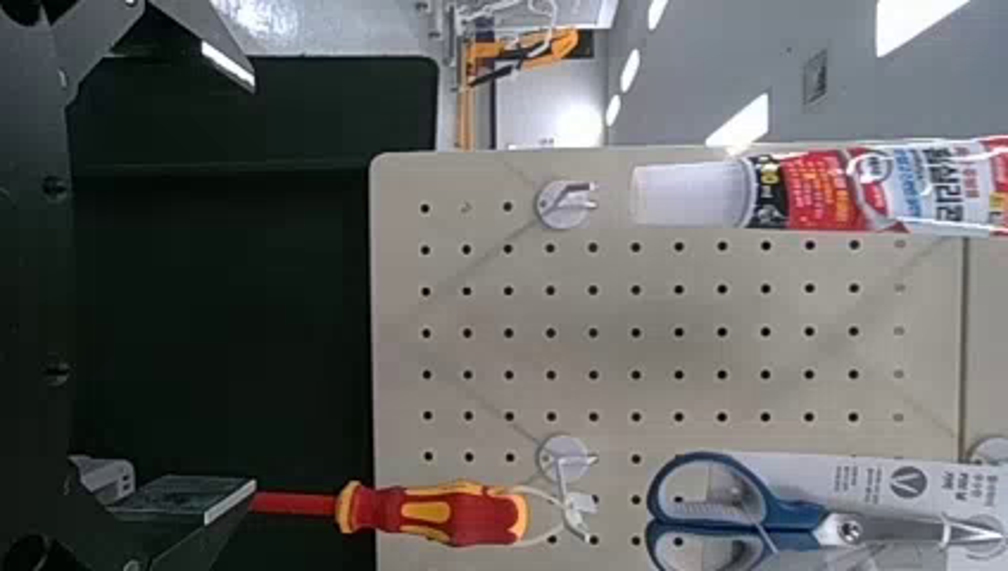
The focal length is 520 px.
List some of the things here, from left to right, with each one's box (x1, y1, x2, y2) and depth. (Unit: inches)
beige pegboard: [371, 148, 963, 571], 14.2 in
white pegboard hook: [535, 181, 597, 231], 13.9 in
white pegboard hook: [540, 435, 599, 542], 14.0 in

